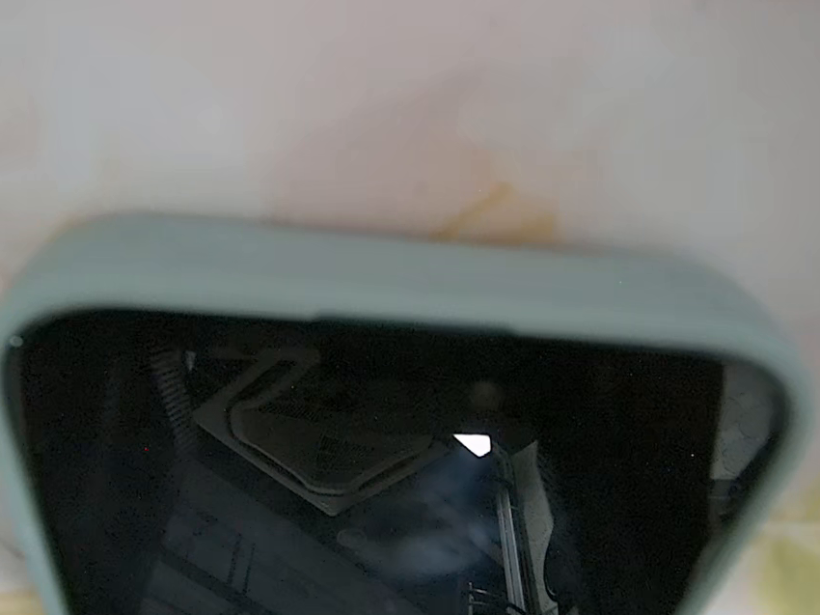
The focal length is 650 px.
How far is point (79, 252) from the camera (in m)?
0.05
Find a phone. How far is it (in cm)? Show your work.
Position in the image: (396, 479)
Endpoints: (22, 545), (742, 545)
Size in pixels = 742 - 22 = 720 px
True size ≈ 7.2 cm
Distance from the camera = focal length · true size / size in pixels = 650 · 7.2 / 720 = 6.5 cm
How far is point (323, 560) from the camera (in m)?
0.08
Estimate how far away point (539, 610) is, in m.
0.08
